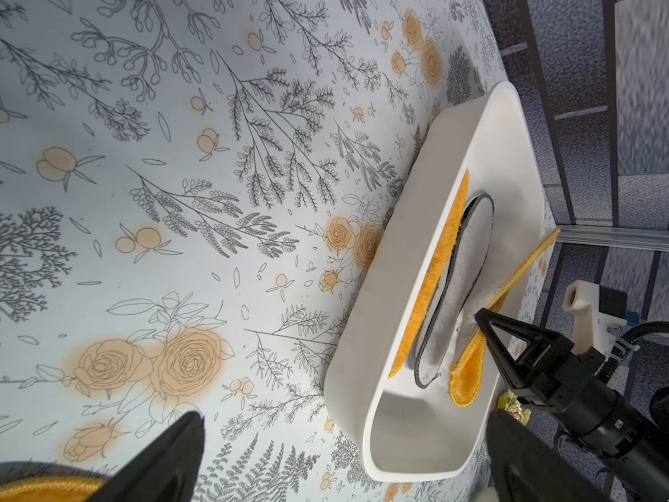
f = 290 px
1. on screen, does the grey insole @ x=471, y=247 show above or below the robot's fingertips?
above
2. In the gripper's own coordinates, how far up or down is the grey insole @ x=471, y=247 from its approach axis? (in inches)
2.9 inches down
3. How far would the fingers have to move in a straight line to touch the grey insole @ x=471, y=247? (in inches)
13.5 inches
